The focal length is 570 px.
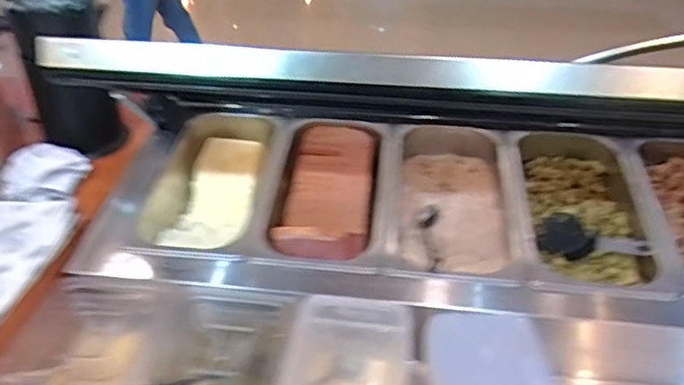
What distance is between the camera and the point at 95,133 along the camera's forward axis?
0.901 m

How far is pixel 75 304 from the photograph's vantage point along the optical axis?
2.229 ft

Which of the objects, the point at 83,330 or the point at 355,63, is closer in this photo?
the point at 355,63

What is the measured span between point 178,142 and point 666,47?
671mm

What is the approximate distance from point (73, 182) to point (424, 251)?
499mm

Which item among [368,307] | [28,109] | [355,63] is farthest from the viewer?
[28,109]

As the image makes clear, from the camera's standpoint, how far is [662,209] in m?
0.805

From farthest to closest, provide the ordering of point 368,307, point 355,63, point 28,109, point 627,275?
point 28,109
point 627,275
point 368,307
point 355,63

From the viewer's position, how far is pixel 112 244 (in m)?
0.739

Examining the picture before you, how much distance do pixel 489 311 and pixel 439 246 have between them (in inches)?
5.58

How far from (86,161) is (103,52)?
30.0 centimetres

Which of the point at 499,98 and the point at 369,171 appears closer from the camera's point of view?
the point at 499,98

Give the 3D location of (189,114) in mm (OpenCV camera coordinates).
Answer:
(-237, -122, 884)

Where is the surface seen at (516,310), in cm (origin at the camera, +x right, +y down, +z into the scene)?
(20.1, 13.7, 67.1)

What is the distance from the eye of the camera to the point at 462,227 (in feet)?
2.651

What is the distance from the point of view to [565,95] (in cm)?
54.1

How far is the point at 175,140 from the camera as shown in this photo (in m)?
0.914

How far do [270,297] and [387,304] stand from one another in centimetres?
13.7

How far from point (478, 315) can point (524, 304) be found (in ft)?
0.212

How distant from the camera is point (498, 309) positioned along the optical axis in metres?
0.679

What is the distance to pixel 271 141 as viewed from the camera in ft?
2.988

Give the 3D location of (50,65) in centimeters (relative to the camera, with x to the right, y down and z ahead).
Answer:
(-30.4, -13.3, 58.8)

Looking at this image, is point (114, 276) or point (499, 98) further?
point (114, 276)
